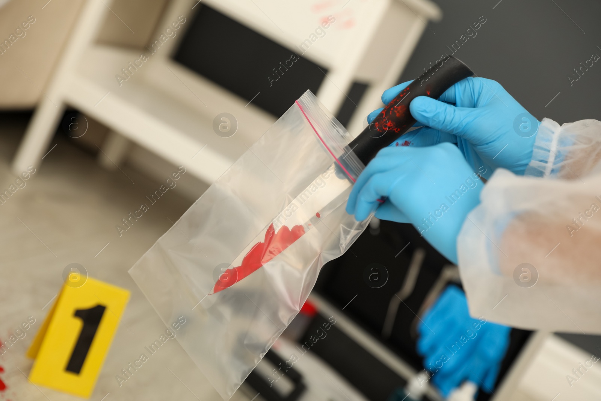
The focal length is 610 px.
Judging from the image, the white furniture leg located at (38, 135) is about 13 cm long.
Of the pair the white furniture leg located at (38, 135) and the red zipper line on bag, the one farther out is the white furniture leg.
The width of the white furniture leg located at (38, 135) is 4 cm.
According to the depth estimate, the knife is 53 cm from the camera.
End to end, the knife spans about 29 cm.
